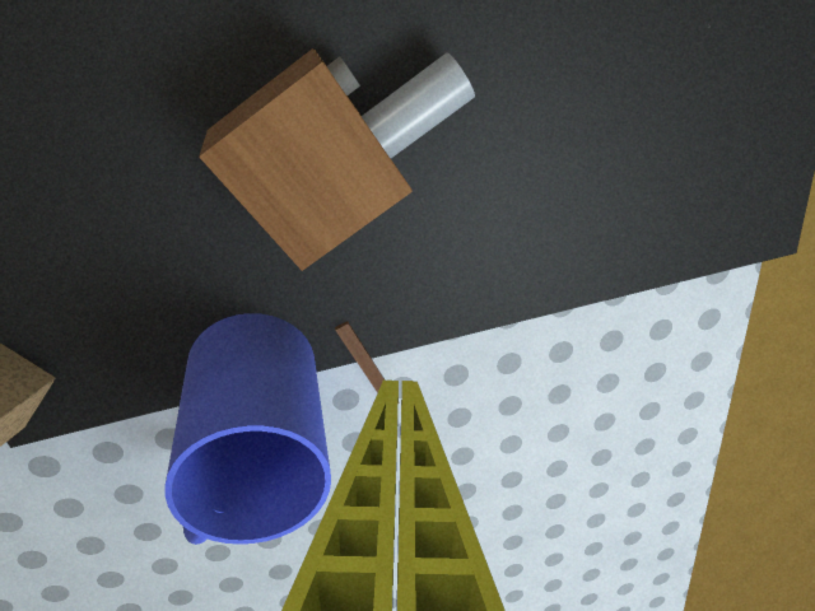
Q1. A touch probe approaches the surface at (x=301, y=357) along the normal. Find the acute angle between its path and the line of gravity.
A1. 90 deg

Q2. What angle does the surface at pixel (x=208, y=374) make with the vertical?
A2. 0 deg

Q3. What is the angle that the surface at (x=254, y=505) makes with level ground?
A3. 90 deg

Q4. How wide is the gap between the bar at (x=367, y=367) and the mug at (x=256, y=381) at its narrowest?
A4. 1.9 centimetres

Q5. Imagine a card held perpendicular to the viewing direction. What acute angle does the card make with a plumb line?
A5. 58 deg

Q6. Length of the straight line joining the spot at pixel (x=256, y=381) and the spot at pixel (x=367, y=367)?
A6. 10.2 centimetres

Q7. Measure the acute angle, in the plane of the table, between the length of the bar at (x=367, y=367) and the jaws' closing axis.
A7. 63 deg

